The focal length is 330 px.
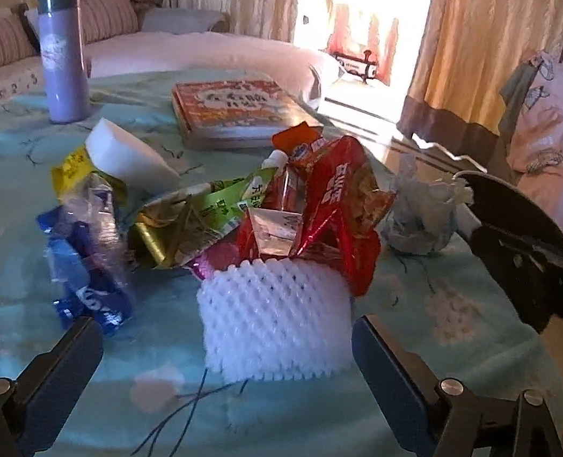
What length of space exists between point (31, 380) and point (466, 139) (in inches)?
86.15

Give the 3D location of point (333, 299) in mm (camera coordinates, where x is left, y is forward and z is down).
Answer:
(-27, 167, 36)

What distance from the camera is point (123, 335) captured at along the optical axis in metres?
0.172

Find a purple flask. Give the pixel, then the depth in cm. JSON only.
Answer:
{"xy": [62, 54], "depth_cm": 31.1}

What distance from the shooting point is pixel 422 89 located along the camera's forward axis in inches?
66.53

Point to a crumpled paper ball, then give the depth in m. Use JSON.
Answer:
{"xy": [421, 215], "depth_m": 0.246}

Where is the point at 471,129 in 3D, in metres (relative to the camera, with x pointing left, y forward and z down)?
(-1.188, 1.727, -0.590)

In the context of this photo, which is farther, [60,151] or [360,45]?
[360,45]

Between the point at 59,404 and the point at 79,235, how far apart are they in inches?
5.05

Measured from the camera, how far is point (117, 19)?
1614mm

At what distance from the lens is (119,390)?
147mm

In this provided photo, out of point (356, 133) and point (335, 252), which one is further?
point (356, 133)

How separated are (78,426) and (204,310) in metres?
0.094

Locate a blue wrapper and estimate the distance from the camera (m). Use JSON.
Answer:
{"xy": [88, 269], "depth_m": 0.162}

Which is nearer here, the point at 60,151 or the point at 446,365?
the point at 446,365

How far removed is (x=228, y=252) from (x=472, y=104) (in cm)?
201.8

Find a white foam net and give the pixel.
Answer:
(276,317)

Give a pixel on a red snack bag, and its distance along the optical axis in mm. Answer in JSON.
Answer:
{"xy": [343, 207], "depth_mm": 172}

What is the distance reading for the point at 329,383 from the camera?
17.4 cm

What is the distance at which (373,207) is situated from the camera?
0.203 m

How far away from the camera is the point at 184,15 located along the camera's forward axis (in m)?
1.834

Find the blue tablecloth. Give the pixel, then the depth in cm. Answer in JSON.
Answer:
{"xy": [241, 438], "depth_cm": 14.2}

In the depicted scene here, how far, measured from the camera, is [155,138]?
352mm
